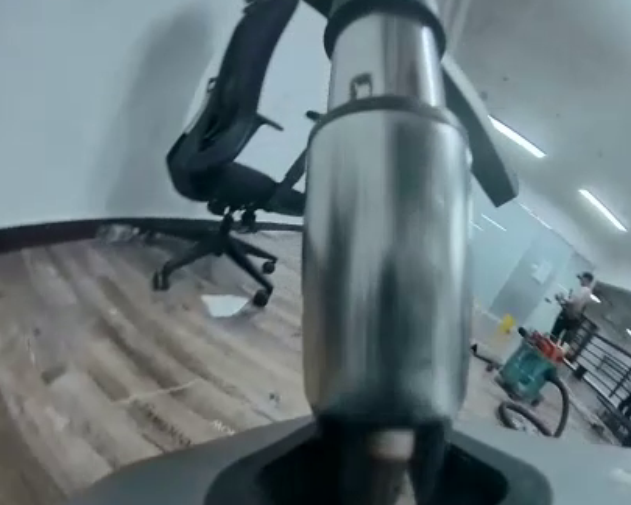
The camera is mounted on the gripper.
Depth to the point at column 533, row 254, please. [centimeters] Answer in JSON. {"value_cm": 353.0}
Tell me the distance from the viewpoint to the point at column 589, row 343. [centimeters] Answer in JSON. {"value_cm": 273.9}
Camera-wise, the point at column 225, row 348 or the point at column 237, row 198, which is closer? Answer in JSON. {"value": "point at column 225, row 348"}
Does the gap between the lens and the point at column 572, row 435 exceed 30 centimetres? Answer in JSON. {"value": true}
